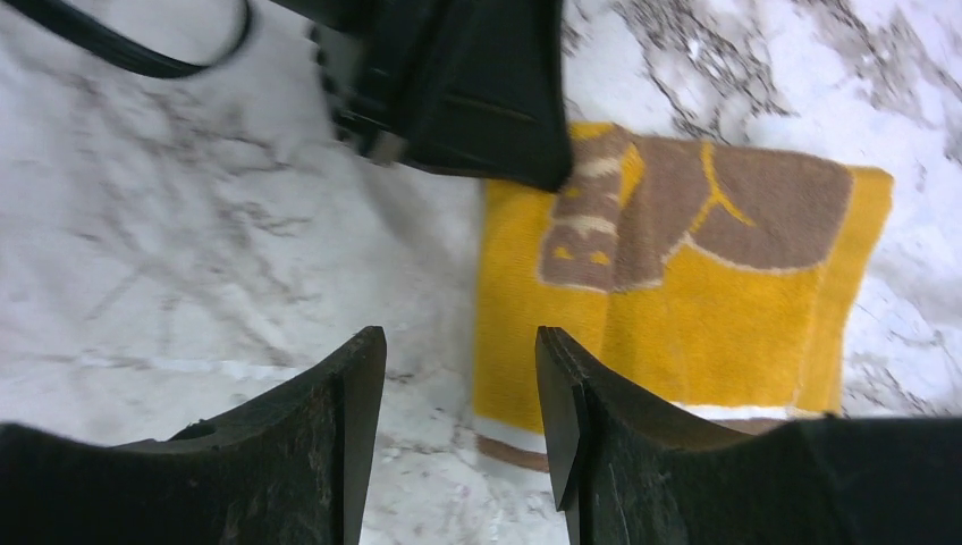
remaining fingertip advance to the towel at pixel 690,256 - 2.2 in
